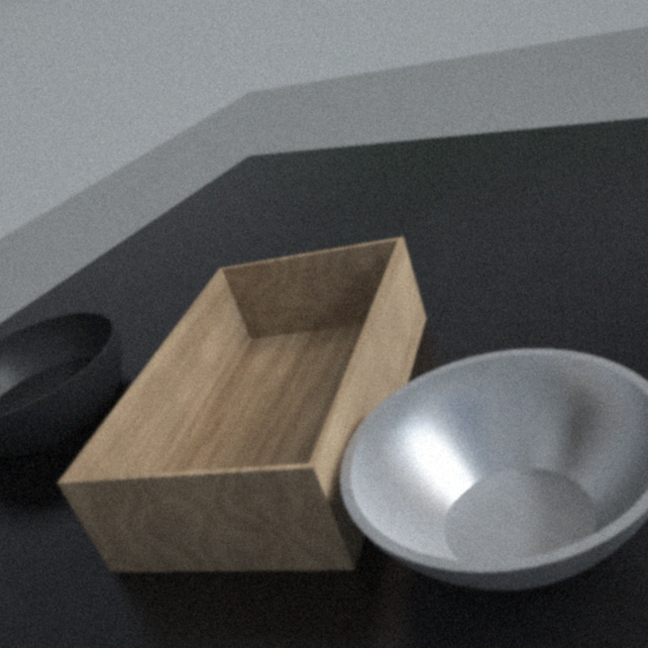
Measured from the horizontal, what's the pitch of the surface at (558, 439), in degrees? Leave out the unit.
48
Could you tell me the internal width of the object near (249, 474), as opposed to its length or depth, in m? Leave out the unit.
0.132
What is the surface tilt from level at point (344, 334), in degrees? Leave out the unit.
1
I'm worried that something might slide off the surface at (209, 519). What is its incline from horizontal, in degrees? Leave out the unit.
90
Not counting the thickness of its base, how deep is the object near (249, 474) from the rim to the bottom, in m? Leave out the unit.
0.060
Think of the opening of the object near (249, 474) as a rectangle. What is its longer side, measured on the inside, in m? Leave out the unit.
0.217
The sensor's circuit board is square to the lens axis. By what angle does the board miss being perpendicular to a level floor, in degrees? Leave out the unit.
27
